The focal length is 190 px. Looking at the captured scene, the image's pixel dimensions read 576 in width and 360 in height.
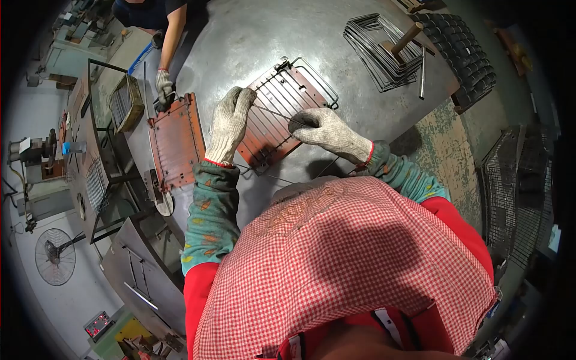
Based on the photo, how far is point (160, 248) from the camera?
1534 mm

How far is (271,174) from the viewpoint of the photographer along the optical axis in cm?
56.0

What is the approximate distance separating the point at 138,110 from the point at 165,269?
0.667 meters

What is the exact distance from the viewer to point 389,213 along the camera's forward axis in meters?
0.187

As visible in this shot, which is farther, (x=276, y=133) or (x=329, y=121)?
(x=276, y=133)

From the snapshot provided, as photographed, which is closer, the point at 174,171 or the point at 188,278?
the point at 188,278

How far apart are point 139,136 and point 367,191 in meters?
0.858

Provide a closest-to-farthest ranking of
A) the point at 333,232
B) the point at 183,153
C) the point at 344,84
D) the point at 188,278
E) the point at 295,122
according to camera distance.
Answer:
the point at 333,232
the point at 188,278
the point at 295,122
the point at 344,84
the point at 183,153

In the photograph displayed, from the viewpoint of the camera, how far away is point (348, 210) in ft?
0.668

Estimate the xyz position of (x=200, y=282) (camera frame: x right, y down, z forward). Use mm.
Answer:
(-121, 145, 222)

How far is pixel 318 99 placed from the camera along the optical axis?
0.502 metres

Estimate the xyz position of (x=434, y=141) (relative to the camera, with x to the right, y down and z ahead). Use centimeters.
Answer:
(119.6, -32.7, 107.0)

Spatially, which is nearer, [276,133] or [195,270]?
[195,270]

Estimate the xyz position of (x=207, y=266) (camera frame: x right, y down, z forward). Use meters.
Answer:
(-0.120, 0.132, 0.251)

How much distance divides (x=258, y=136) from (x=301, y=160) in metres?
0.146

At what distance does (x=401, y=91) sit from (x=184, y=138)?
763 mm

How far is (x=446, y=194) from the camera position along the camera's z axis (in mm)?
242

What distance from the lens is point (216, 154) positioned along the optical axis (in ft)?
0.981

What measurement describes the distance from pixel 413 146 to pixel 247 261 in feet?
4.650

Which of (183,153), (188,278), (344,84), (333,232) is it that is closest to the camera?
(333,232)

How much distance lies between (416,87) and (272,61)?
1.685ft

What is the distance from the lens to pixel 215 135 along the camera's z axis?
29.9 cm

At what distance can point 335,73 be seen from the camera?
0.493m
